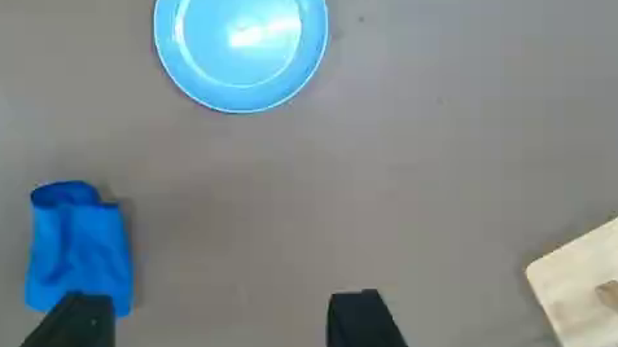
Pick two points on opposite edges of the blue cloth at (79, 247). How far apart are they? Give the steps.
Real span ~ 11.2 cm
Edge pixels: (33, 244), (128, 251)
Span in the image = sqrt((128 - 33)**2 + (251 - 244)**2) = 95 px
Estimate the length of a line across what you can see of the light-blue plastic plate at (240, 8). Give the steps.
Real span ~ 19.7 cm
Edge pixels: (154, 24), (327, 24)
Span in the image = 327 - 154 = 173 px
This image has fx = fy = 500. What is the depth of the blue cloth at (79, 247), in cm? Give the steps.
Distance from the camera = focal length * real span / span in the image = 500 * 11.2 / 95 = 58.9 cm
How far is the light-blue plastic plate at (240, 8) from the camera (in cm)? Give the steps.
Distance from the camera = focal length * real span / span in the image = 500 * 19.7 / 173 = 56.9 cm
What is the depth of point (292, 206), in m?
0.623
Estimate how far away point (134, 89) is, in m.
0.600
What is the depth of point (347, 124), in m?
0.610
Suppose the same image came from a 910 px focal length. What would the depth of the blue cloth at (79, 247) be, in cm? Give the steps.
Distance from the camera = focal length * real span / span in the image = 910 * 11.2 / 95 = 107.3 cm
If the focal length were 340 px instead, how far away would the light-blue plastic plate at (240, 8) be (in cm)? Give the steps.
Distance from the camera = focal length * real span / span in the image = 340 * 19.7 / 173 = 38.7 cm
